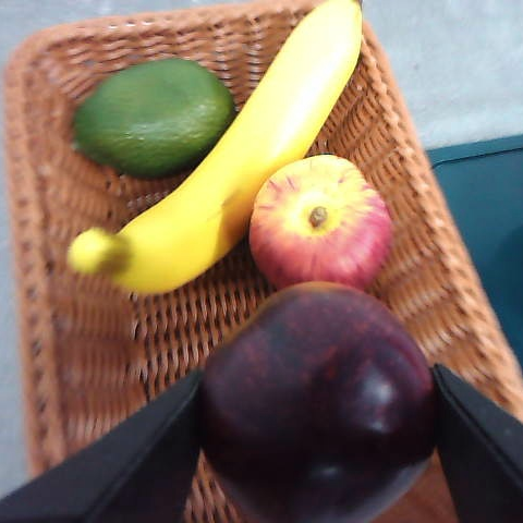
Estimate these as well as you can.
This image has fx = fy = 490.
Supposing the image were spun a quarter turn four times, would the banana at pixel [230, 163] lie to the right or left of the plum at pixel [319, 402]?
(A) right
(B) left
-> B
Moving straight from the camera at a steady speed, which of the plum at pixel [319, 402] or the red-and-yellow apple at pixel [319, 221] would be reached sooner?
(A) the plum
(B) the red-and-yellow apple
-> A
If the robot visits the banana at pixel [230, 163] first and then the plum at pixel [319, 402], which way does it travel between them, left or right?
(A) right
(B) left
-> A
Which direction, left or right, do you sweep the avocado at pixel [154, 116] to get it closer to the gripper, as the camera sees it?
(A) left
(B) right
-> B
